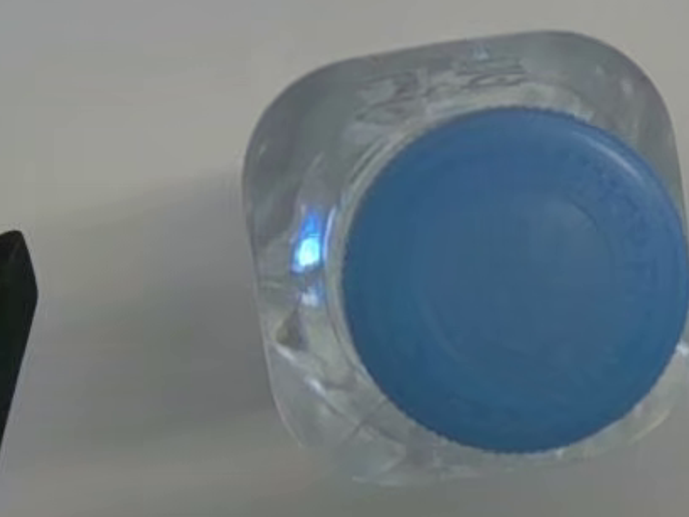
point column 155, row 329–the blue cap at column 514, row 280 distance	0.188m.
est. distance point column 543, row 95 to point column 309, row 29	0.150m.
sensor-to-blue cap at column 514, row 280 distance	0.097m.
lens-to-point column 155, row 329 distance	0.274m.
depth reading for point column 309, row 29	0.272m.
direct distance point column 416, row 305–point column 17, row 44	0.205m.
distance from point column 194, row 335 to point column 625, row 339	0.188m.
